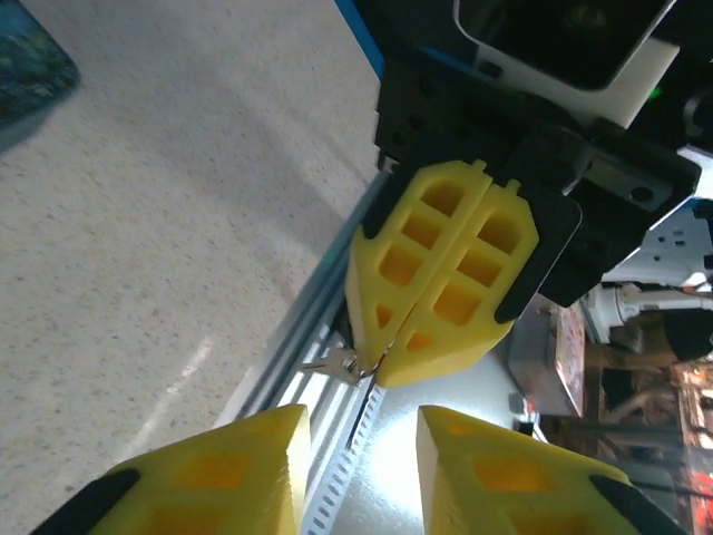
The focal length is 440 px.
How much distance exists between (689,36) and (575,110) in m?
0.045

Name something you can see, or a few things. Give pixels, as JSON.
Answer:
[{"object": "key", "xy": [338, 362]}]

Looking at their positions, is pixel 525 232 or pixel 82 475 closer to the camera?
pixel 525 232

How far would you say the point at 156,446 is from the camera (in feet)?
1.038

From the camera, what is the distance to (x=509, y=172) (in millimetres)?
125

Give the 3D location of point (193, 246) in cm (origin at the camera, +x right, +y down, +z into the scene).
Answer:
(-13.8, -1.7, 36.6)

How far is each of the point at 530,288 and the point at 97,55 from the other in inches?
14.54

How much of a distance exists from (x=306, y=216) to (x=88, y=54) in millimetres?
237

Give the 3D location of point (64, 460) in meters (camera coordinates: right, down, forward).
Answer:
(-0.186, 0.123, 0.273)

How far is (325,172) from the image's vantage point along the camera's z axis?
514 mm

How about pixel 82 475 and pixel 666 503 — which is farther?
pixel 666 503

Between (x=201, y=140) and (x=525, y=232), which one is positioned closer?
(x=525, y=232)

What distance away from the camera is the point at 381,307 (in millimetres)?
121

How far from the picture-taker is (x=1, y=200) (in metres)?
0.271

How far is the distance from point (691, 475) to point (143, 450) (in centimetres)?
363.8

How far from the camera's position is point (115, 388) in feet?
0.990

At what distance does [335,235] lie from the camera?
50.8 cm

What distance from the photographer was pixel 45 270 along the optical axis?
282 millimetres
